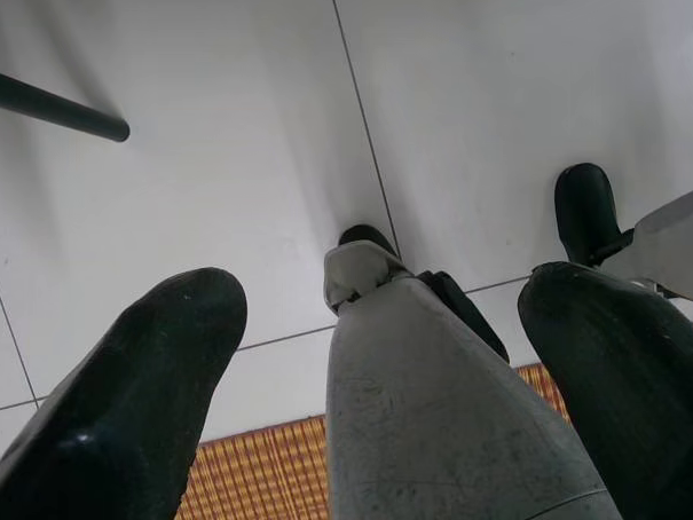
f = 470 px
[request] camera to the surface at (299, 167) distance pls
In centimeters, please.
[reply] Approximately 59.9 centimetres.
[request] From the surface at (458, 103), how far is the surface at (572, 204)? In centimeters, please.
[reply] Approximately 19.0 centimetres.
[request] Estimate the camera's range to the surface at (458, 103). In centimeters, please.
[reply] Approximately 58.6 centimetres.
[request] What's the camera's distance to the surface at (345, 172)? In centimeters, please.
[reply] Approximately 59.8 centimetres.
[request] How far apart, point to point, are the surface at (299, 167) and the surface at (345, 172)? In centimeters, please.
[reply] Approximately 5.9 centimetres.
